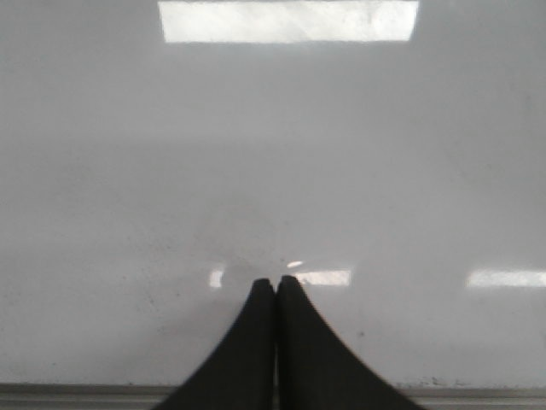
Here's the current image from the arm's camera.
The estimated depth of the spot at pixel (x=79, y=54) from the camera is 0.145 m.
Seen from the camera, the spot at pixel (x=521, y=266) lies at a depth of 0.148 m.
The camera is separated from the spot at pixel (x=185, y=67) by 0.147 m.
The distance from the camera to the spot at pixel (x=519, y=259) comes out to 0.148 m.
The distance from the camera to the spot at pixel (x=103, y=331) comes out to 0.136 m.
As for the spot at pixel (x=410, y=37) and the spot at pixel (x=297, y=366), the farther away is the spot at pixel (x=410, y=37).
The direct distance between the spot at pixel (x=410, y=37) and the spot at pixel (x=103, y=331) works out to 0.146 m.
